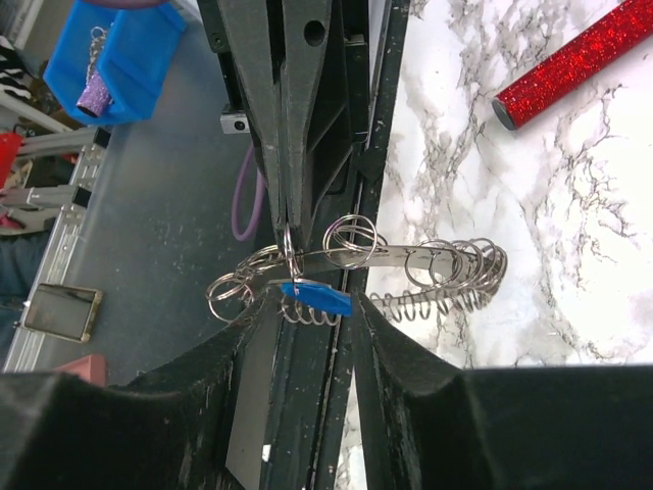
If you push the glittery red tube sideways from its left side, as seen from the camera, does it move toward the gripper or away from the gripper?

away from the gripper

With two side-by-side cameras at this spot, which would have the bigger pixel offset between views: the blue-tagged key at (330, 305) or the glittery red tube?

the blue-tagged key

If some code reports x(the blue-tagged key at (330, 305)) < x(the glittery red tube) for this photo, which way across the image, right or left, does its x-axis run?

right

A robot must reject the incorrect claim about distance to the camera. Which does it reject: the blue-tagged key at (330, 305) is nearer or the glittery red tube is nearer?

the glittery red tube is nearer

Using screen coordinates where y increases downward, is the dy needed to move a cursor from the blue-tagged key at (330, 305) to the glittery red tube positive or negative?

negative

